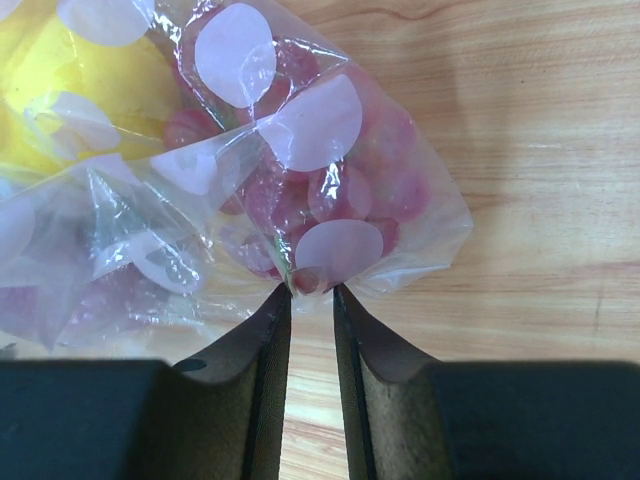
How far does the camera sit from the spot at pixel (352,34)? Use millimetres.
134
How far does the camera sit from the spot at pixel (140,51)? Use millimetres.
116
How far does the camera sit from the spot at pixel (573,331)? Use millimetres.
137
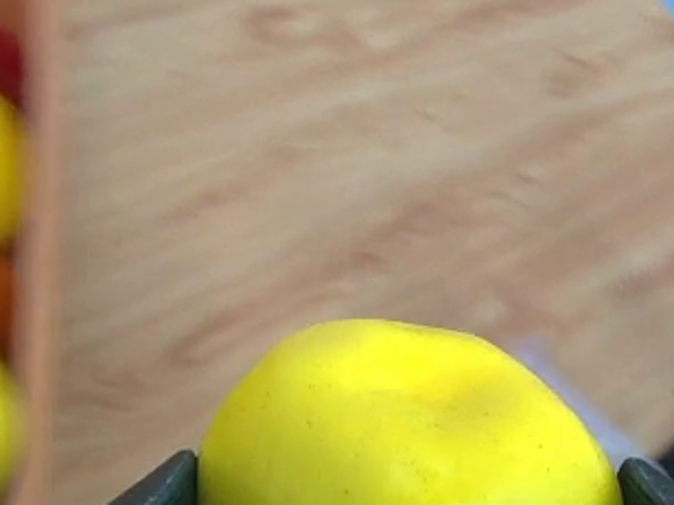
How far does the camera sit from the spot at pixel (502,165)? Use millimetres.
623
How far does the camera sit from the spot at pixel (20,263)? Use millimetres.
424
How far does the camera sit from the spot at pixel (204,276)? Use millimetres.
516
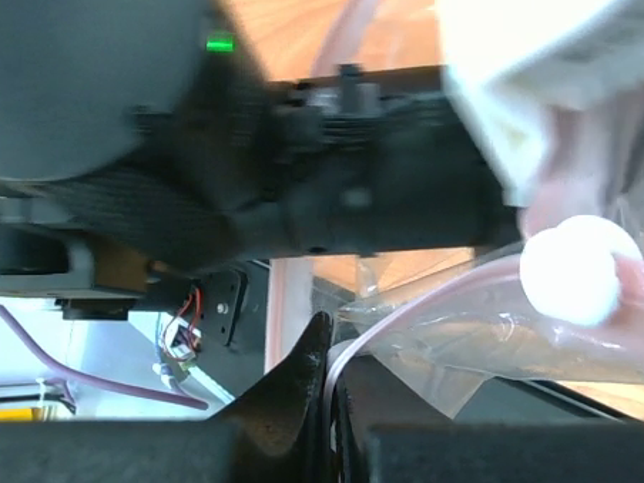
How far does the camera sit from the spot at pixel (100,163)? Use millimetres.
89
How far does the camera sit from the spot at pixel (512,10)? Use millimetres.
87
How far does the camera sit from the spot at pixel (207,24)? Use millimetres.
90
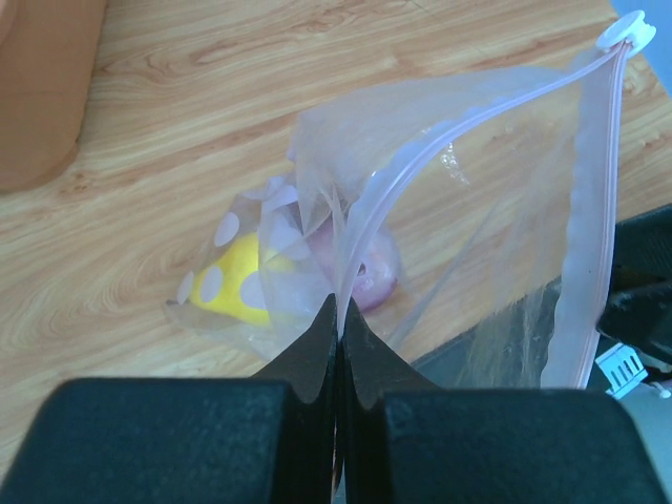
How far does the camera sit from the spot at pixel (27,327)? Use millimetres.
323
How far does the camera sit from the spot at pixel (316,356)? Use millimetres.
93
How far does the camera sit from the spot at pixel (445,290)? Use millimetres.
408
